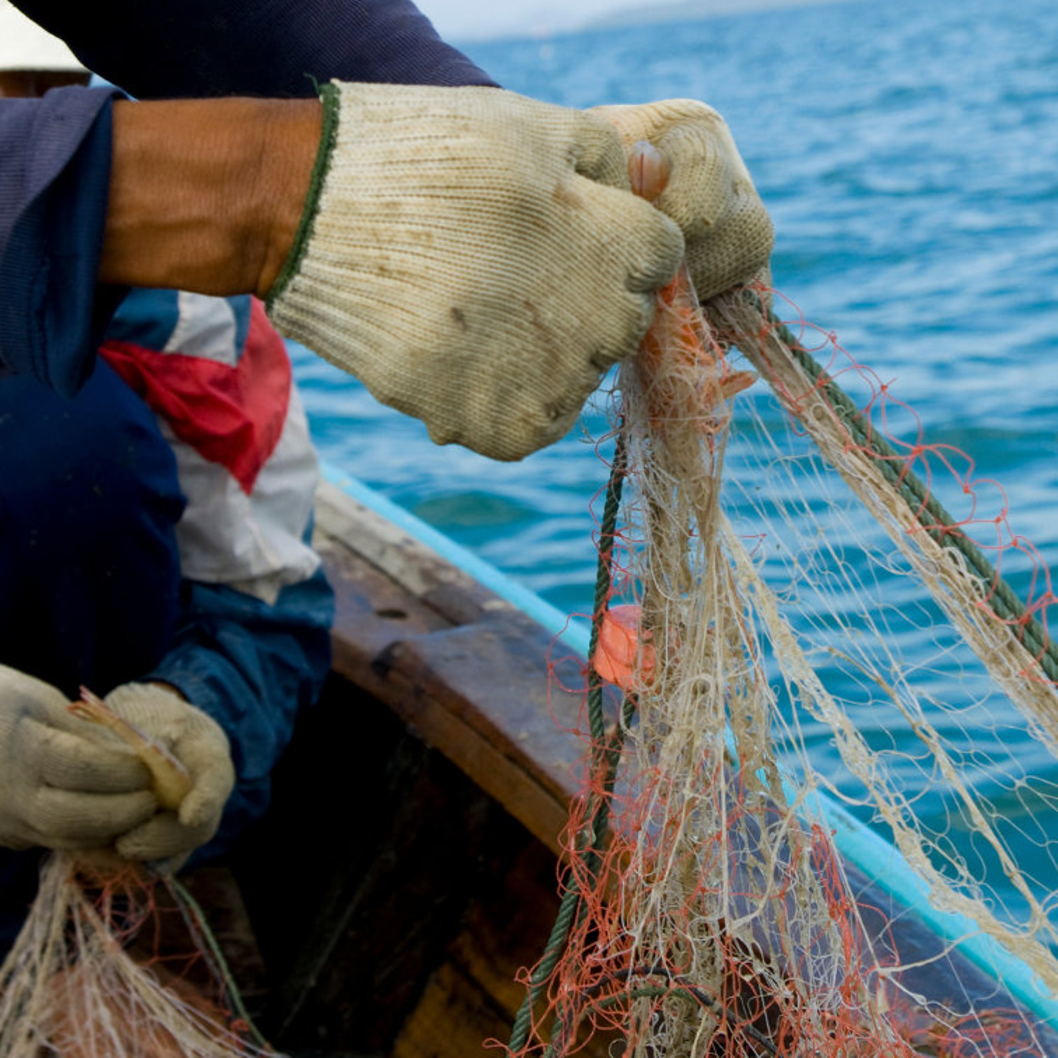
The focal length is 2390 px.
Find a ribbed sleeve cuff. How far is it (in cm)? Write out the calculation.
Pixel: (60, 269)
Edge pixels: (39, 378), (107, 100)
Size in the image = √((107 − 39)² + (378 − 100)²) = 286 px
True size ≈ 11.3 cm
Depth = focal length × true size ÷ size in the image = 2390 × 11.3 ÷ 286 = 94.4 cm
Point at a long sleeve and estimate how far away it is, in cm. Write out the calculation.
Pixel: (251, 678)
Edge pixels: (224, 850), (261, 602)
Size in the image = √((261 − 224)² + (850 − 602)²) = 251 px
True size ≈ 15.7 cm
Depth = focal length × true size ÷ size in the image = 2390 × 15.7 ÷ 251 = 149.5 cm
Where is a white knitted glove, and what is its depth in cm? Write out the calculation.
Pixel: (473, 261)
Edge pixels: (316, 167), (627, 351)
Size in the image = √((627 − 316)² + (351 − 167)²) = 361 px
True size ≈ 14.8 cm
Depth = focal length × true size ÷ size in the image = 2390 × 14.8 ÷ 361 = 98.0 cm
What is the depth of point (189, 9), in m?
1.192
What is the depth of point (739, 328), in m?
1.147
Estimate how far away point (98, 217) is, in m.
0.944
